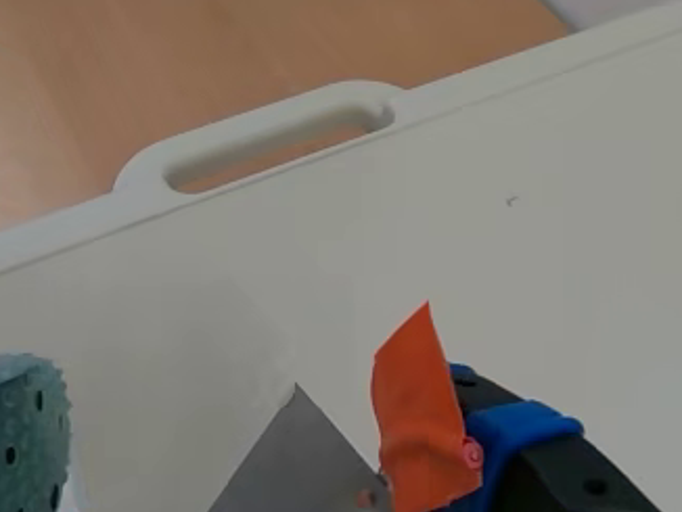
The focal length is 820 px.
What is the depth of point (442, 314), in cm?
31.0
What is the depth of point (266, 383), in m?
0.292
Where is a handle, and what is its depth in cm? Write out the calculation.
Pixel: (218, 145)
Endpoints: (117, 180), (399, 94)
Apparent size = √((399 − 117)² + (180 − 94)²) = 295 px
Physical size ≈ 13.0 cm
Depth = focal length × physical size / apparent size = 820 × 13.0 / 295 = 36.1 cm
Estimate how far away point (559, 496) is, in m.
0.095
